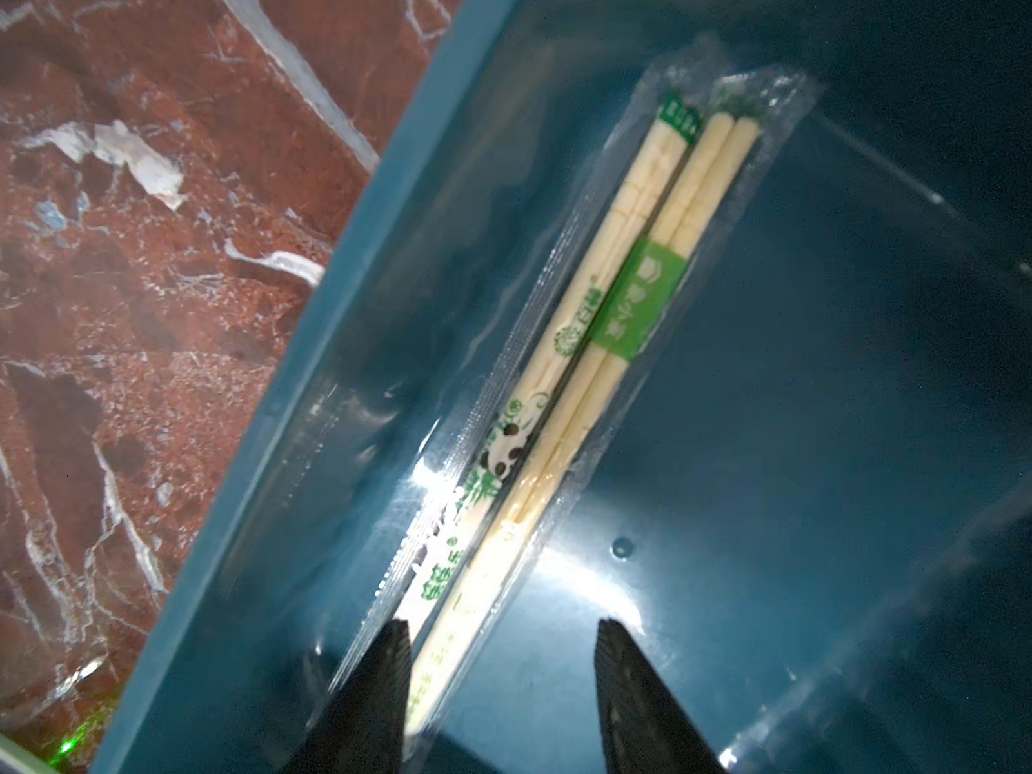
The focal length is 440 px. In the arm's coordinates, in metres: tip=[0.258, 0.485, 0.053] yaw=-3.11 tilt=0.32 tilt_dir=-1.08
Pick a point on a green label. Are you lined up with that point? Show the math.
Green label: at (653, 269)
Going straight down, the gripper lands at: (518, 559)
Error right in the picture ~ 0.032 m
Error up in the picture ~ 0.075 m
Picture right, in the arm's axes = (cos(yaw), sin(yaw)) = (cos(-3.11), sin(-3.11)) = (-1.000, -0.032)
Picture up, in the arm's axes = (-sin(yaw), cos(yaw)) = (0.032, -1.000)
Move = error right * picture right + error up * picture up = 0.032 * (-1.000, -0.032) + 0.075 * (0.032, -1.000) = (-0.030, -0.076) m
Goal = tip + move = (0.258, 0.485) + (-0.030, -0.076) = (0.228, 0.409) m
Distance to move = sqrt((-0.030)**2 + (-0.076)**2) = 0.082 m
Lined up (within 0.02 m)? 0.082 >= 0.02, so no
